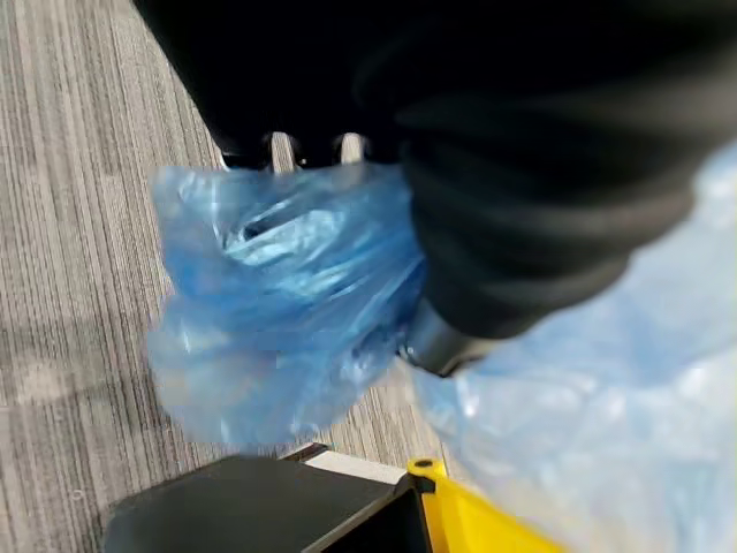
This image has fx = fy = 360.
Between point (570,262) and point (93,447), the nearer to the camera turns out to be point (570,262).
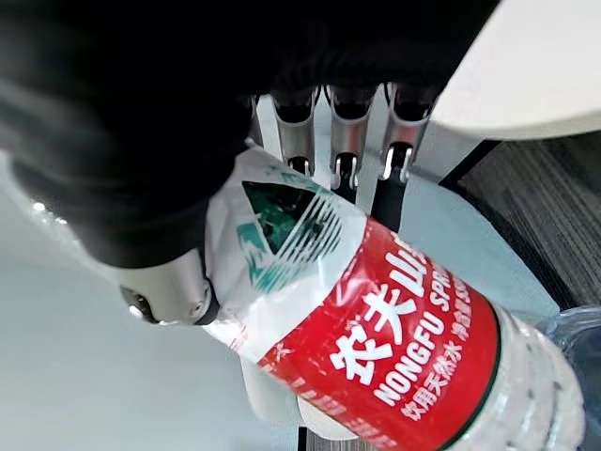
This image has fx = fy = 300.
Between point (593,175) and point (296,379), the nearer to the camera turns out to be point (296,379).
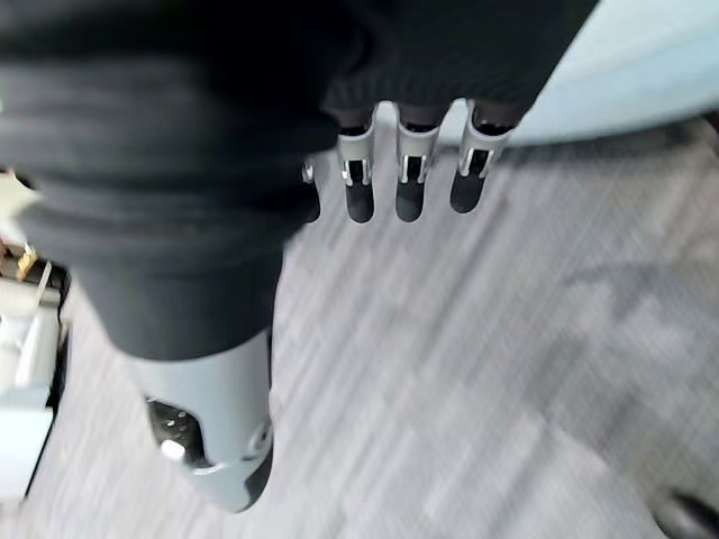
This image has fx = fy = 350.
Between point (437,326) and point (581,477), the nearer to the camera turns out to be point (581,477).
